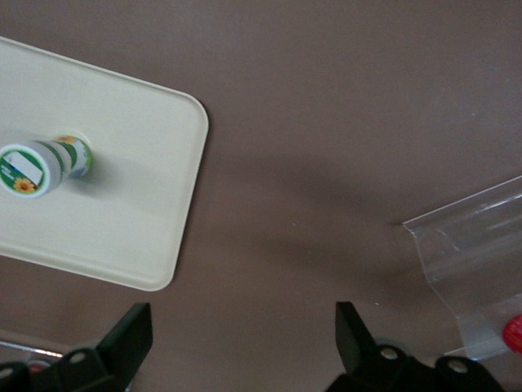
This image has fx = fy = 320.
The tray at (139, 237) within 0.17 metres of the fingers' ends?
No

Is the bottle at (41, 167) to the gripper's left or to its right?
The answer is left.

Does the TCP fall short of the bottle at (41, 167) after 0.07 metres along its heading?
Yes

